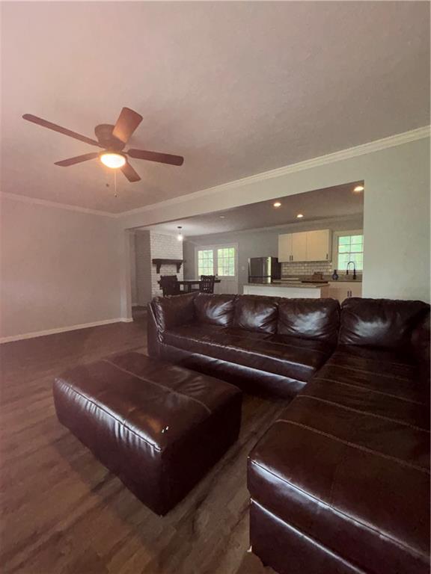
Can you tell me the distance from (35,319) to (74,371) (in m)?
3.40

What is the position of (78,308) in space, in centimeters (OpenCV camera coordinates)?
(-280, 44, 492)

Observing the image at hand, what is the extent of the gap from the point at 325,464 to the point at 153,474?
76 cm

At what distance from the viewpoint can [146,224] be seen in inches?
194

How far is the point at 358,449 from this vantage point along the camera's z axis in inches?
35.4

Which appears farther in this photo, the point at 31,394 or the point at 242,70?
the point at 31,394

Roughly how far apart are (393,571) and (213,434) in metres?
0.88

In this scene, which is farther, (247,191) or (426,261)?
(247,191)

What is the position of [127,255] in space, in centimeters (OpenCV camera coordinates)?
(-202, -73, 551)

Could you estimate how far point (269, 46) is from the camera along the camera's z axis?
139 centimetres

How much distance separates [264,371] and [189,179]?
273 cm

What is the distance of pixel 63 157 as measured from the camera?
2.71 metres

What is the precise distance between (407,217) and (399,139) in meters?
0.78

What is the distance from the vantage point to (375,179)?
8.36 feet

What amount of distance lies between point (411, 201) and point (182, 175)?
262cm

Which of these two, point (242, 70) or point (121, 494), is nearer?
point (121, 494)

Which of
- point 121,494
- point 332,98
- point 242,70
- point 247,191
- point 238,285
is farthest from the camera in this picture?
point 238,285

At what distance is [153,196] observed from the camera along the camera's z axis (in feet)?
13.7

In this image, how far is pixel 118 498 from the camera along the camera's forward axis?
1.26 m

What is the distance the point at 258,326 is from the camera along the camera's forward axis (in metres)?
2.75

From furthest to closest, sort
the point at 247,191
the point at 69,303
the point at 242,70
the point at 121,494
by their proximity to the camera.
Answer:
the point at 69,303 > the point at 247,191 > the point at 242,70 > the point at 121,494

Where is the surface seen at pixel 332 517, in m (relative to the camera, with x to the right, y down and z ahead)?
(0.35, 0.70, 0.72)

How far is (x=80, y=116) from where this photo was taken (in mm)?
1974
